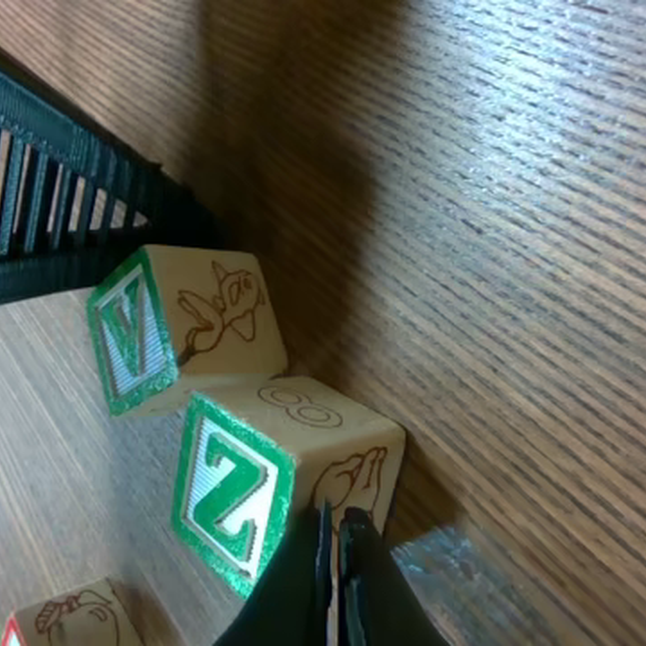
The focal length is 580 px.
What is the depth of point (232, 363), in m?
0.123
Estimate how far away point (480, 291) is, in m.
0.102
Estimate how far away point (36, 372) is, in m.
0.220
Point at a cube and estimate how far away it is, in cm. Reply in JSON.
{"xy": [182, 316], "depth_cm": 11.8}
